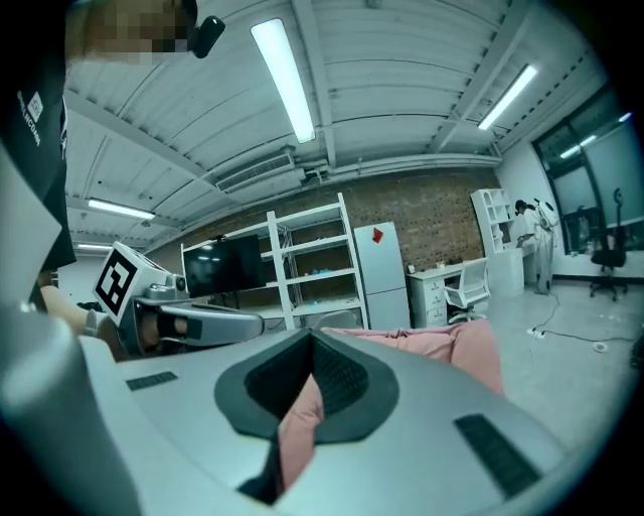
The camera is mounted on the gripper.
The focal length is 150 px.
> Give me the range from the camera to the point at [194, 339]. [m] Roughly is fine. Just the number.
0.11
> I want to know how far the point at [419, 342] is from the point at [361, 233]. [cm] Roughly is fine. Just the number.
153
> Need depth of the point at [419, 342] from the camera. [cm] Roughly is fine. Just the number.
39
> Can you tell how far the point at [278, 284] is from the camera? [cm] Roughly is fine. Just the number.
191
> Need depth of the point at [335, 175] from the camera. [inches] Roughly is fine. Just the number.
87
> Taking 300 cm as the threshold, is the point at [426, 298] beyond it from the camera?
No.
